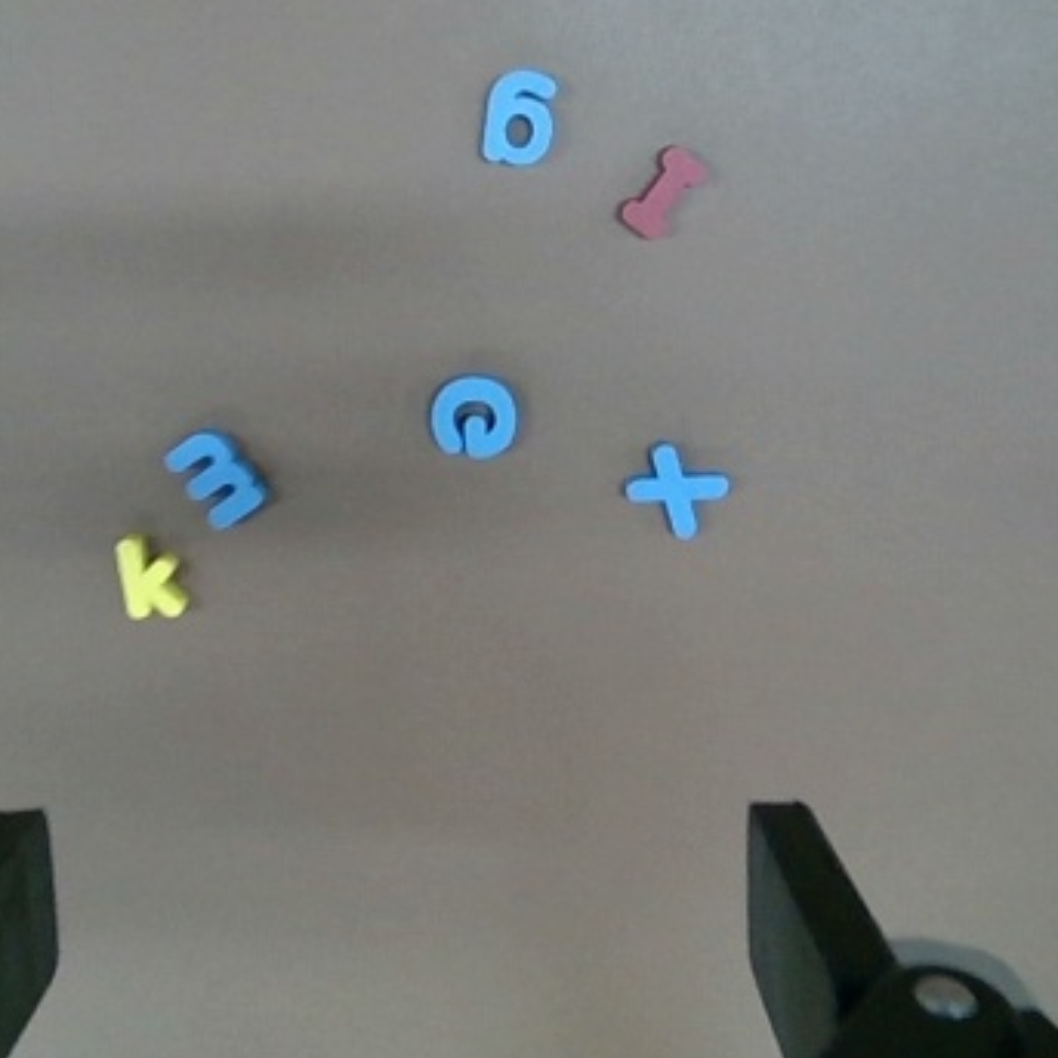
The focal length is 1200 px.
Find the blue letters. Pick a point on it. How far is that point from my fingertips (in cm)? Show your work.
Where the fingertips would meet: at (403, 825), depth ≈ 16.4 cm
Blue letters: at (476, 417), depth ≈ 48.2 cm
Ahead = object depth − fingertip depth = 48.2 − 16.4 = 31.8 cm
Right of the fingertips ≈ 0.8 cm
Down from the fingertips ≈ -4.9 cm
Straight-line distance = √(ahead² + right² + down²) = √(31.8² + 0.8² + (-4.9)²) = 32.2 cm
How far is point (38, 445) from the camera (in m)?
0.496
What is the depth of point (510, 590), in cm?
50.4
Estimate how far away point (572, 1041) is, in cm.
55.5
